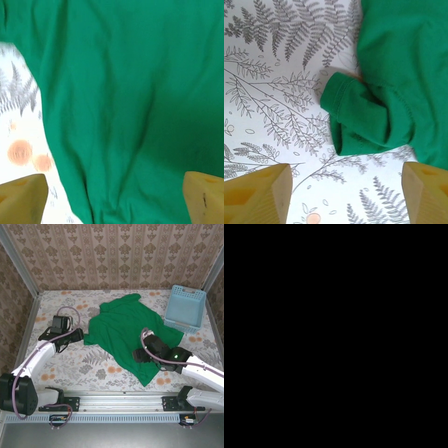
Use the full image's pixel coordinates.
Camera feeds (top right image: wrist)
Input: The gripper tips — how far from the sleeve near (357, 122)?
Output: Close to 4 inches.
